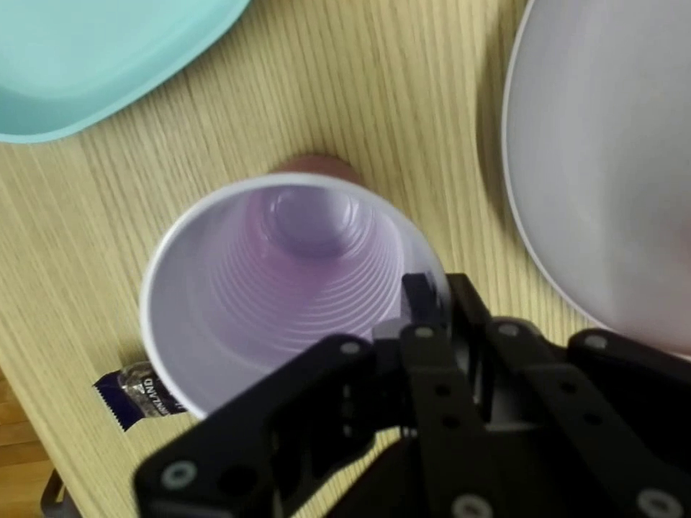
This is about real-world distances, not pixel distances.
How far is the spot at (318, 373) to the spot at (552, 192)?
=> I get 191 millimeters.
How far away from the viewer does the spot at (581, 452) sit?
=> It's roughly 81 millimeters from the lens.
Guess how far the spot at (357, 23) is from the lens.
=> Maybe 236 millimeters.
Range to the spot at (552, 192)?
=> It's about 259 millimeters away.
